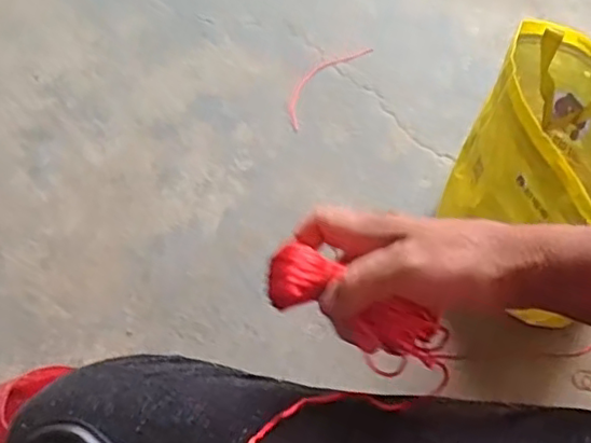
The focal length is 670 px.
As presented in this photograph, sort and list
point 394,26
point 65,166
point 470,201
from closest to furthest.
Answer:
point 470,201
point 65,166
point 394,26

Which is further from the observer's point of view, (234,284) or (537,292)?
(234,284)

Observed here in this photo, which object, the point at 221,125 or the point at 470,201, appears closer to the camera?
the point at 470,201

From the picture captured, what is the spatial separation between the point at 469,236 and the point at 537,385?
0.529m

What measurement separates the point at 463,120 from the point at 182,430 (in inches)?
29.04

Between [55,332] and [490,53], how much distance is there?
2.547 ft

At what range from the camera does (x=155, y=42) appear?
1099 mm

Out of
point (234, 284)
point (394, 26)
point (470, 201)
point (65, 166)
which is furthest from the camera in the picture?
point (394, 26)

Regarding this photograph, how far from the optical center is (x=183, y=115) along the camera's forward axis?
1013 mm

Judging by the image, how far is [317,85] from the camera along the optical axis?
103.7cm

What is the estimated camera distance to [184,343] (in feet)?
2.711

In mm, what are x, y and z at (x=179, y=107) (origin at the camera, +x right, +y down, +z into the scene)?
(-175, -173, 1024)

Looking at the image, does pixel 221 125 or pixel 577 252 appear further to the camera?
pixel 221 125

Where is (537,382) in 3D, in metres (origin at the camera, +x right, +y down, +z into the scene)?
(0.300, 0.199, 0.808)

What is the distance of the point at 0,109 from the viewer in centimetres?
100.7

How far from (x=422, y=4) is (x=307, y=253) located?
84.1 cm

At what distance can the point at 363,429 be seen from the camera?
380 millimetres

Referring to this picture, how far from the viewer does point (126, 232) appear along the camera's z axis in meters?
0.893

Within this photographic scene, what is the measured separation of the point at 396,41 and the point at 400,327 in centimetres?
79.5

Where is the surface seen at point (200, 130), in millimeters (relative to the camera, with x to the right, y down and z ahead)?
(-140, -133, 992)

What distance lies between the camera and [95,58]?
1.072m

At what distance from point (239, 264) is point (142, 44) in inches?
17.40

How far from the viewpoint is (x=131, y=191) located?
3.115ft
